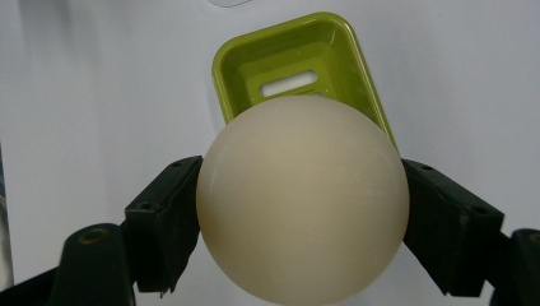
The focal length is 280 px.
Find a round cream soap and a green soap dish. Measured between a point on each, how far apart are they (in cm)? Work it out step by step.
Round cream soap: pixel (302, 190), depth ≈ 7.5 cm
Green soap dish: pixel (298, 58), depth ≈ 19.6 cm
Difference across the image ≈ 7.8 cm
Depth difference = 19.6 - 7.5 = 12.1 cm
Total distance = sqrt(difference across the image^2 + depth difference^2) = sqrt(7.8^2 + 12.1^2) = 14.4 cm
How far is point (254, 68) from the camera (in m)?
0.195
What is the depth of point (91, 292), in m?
0.048
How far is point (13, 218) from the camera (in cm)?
21.0
